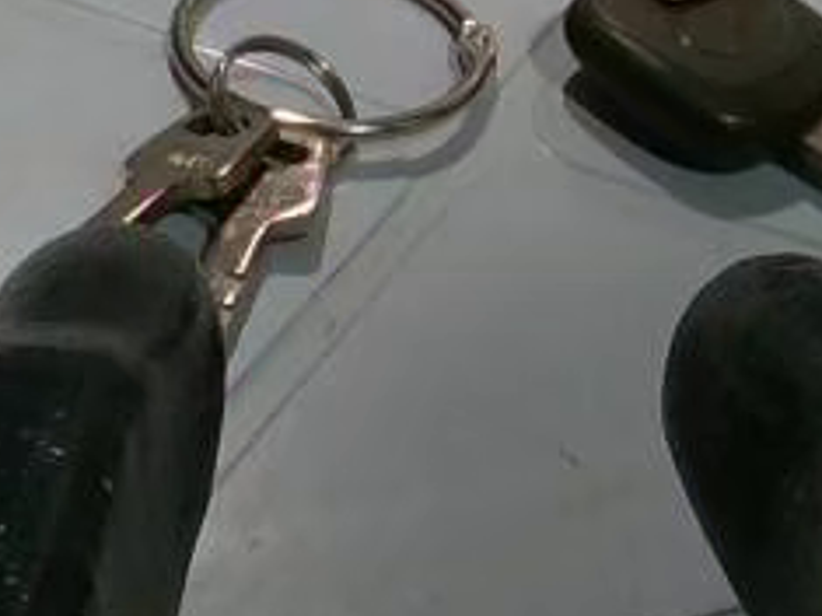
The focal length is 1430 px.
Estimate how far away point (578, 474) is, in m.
0.133
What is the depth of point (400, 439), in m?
0.134
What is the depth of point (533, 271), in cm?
15.3
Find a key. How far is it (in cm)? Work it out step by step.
Location: (201, 162)
Edges: (98, 211), (270, 125)
Size in pixels = √((270 - 98)² + (211 - 125)²) = 192 px
Physical size ≈ 2.2 cm
Depth = focal length · physical size / size in pixels = 1430 · 2.2 / 192 = 16.4 cm
